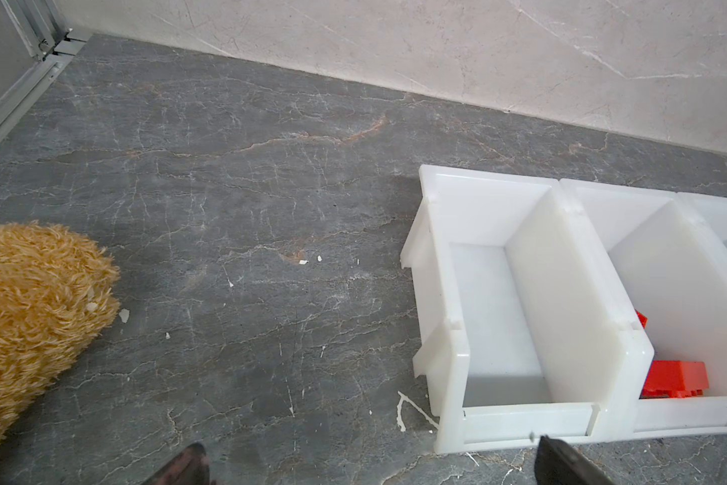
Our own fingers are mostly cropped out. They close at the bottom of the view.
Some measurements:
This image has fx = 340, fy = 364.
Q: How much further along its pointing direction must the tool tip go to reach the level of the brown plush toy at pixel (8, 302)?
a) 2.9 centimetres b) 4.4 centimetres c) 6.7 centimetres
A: c
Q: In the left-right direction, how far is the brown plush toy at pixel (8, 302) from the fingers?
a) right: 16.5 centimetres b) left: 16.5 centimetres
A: b
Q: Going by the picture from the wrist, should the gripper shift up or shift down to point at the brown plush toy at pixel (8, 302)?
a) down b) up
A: b
